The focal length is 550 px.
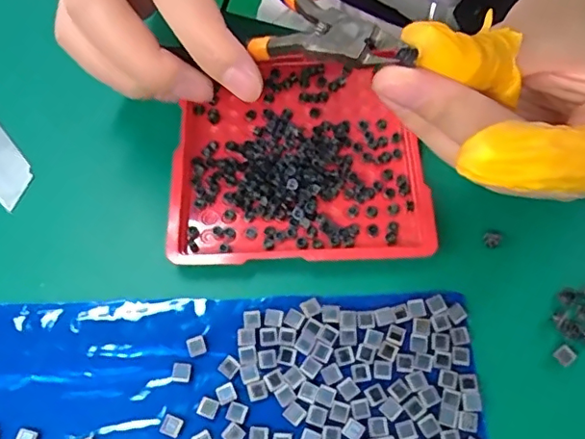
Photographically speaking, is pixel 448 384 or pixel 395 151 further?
pixel 395 151

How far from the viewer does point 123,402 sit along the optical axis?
18.8cm

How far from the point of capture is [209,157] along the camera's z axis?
229 millimetres

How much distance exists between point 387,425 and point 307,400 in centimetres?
2.8

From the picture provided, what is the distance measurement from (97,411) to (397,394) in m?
0.102

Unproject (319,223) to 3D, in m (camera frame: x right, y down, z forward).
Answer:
(0.011, 0.002, 0.215)

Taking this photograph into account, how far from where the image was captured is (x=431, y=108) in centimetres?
15.7

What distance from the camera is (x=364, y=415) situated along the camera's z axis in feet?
0.606

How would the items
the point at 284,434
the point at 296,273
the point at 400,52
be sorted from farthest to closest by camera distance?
the point at 296,273 → the point at 284,434 → the point at 400,52

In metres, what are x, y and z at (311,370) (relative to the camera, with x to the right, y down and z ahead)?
(0.007, 0.052, 0.191)

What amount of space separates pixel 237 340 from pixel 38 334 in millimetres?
73

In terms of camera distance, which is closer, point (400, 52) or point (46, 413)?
point (400, 52)

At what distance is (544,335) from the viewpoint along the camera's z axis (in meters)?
0.200

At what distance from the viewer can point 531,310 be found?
20.4 centimetres

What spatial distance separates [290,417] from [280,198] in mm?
82

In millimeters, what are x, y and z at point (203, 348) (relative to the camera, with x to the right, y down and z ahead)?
(-31, 46, 194)

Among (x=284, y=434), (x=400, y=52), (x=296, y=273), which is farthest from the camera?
(x=296, y=273)

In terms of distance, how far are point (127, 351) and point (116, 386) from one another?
0.012 metres

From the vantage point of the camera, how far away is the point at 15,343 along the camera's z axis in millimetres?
199

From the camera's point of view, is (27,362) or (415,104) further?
(27,362)

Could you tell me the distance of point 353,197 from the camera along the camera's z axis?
221 millimetres

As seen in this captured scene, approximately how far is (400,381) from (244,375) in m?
0.054

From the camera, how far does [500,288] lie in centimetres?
20.7
